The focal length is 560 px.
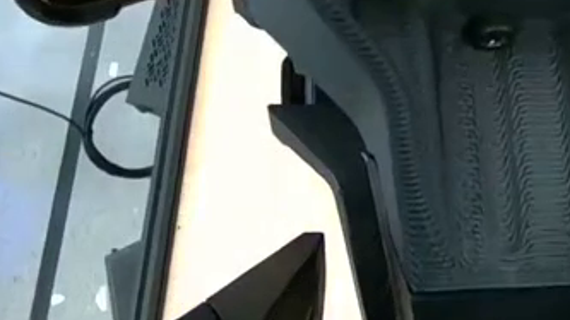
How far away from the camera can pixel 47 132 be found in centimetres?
187.4

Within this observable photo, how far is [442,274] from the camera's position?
5.6cm

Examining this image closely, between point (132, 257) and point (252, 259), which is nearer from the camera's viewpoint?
point (252, 259)

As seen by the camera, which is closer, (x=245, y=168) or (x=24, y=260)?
(x=245, y=168)

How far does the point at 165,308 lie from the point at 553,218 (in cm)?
47.9

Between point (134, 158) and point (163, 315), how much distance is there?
1.186 metres

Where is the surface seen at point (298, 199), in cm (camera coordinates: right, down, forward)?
(1.3, 3.2, 45.9)

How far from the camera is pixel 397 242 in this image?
0.057 meters

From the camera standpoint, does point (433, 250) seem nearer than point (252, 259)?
Yes

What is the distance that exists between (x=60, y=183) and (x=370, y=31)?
1.862 metres

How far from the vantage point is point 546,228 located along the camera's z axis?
0.053m

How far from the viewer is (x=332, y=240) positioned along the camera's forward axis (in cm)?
43.5

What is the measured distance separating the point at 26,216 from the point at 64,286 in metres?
0.284

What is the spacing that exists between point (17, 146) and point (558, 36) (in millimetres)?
2065

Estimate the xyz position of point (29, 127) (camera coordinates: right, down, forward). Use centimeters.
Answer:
(-80.3, -10.6, 192.2)

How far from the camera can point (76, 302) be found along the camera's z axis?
165.2 centimetres

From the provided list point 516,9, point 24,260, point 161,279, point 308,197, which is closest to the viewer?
point 516,9

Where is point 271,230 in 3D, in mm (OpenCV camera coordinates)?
(-9, 58, 466)

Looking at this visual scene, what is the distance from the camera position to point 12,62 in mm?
2041

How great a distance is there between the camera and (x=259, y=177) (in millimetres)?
484

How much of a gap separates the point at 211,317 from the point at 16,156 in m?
2.025

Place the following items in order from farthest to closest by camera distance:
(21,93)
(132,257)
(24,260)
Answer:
(21,93), (24,260), (132,257)

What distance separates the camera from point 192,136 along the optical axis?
530 millimetres
